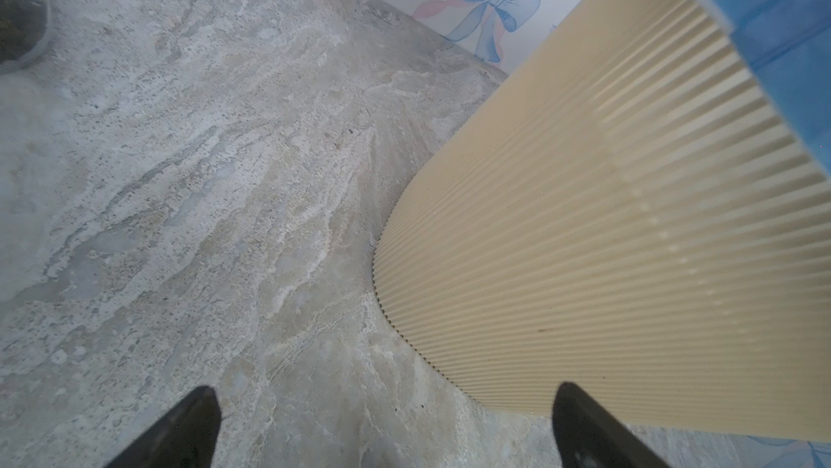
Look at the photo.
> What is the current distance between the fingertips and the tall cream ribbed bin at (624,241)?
Roughly 4.2 in.
